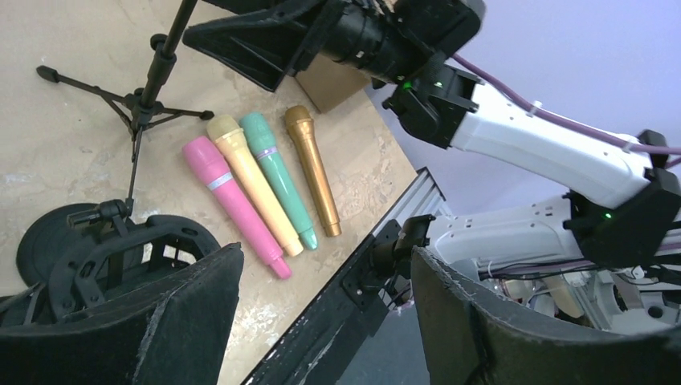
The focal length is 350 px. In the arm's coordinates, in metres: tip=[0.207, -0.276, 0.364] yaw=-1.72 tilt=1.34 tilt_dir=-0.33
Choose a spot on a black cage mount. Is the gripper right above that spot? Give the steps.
Black cage mount: at (120, 257)
Spot straight below the gripper: (154, 315)
Error right in the image ≈ -0.064 m
Error up in the image ≈ 0.017 m
Image right, in the arm's axes = (cos(yaw), sin(yaw)) = (cos(-1.72), sin(-1.72)) = (-0.149, -0.989)
Image up, in the arm's axes = (-sin(yaw), cos(yaw)) = (0.989, -0.149)
Move = error right · image right + error up · image up = -0.064 · (-0.149, -0.989) + 0.017 · (0.989, -0.149) = (0.026, 0.061) m
Goal = tip + move = (0.207, -0.276) + (0.026, 0.061) = (0.233, -0.215) m
Length of the move = √(0.026² + 0.061²) = 0.066 m
Lined up (within 0.02 m)? 0.066 ≥ 0.02, so no
